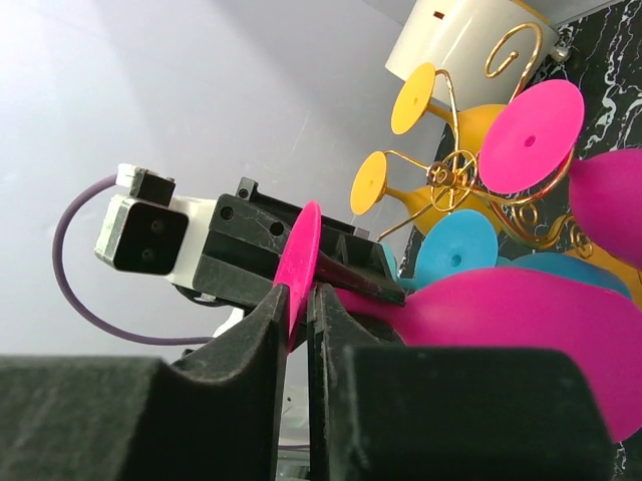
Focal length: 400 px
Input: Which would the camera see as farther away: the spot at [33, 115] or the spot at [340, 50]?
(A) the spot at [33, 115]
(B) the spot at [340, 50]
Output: (B)
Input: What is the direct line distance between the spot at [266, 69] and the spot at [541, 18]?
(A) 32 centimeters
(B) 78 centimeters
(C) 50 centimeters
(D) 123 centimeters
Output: (C)
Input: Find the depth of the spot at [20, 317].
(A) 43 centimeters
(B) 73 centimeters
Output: (B)
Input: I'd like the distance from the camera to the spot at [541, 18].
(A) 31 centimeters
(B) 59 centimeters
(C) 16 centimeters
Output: (B)
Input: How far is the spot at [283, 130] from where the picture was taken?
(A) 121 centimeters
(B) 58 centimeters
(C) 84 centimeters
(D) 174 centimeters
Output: (C)
